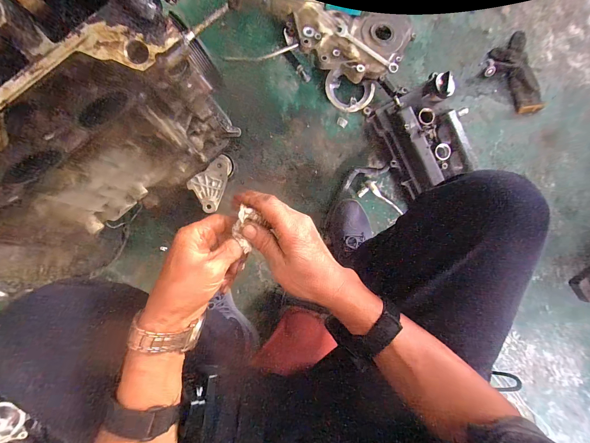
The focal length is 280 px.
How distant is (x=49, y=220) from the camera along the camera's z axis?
402 mm

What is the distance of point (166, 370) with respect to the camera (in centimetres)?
25.7

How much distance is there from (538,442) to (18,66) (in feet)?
1.495

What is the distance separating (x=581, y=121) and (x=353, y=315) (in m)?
0.818

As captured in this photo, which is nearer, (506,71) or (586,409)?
(506,71)

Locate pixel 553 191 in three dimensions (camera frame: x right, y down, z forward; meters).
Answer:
(0.638, -0.073, 0.680)

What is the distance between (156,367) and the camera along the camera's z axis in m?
0.250

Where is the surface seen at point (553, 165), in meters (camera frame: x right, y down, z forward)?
(0.643, -0.140, 0.687)

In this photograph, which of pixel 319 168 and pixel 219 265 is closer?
pixel 219 265

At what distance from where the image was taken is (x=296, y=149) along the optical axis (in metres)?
0.681

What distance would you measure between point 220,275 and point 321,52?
0.592 m

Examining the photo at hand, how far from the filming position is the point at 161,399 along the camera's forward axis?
0.823ft

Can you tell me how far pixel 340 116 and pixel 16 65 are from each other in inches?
23.79

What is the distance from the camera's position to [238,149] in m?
0.684

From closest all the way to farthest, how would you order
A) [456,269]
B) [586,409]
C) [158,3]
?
1. [158,3]
2. [456,269]
3. [586,409]

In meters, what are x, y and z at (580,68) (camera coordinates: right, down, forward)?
(0.711, -0.382, 0.688)

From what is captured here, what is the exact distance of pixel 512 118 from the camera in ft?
2.243

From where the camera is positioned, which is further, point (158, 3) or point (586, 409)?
point (586, 409)

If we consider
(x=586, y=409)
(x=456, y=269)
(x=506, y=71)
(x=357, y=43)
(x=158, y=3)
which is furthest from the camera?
(x=586, y=409)

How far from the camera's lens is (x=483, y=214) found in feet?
1.099

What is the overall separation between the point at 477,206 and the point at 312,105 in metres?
0.468

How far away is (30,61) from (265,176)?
529 mm

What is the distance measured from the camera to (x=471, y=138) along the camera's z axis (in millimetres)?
693
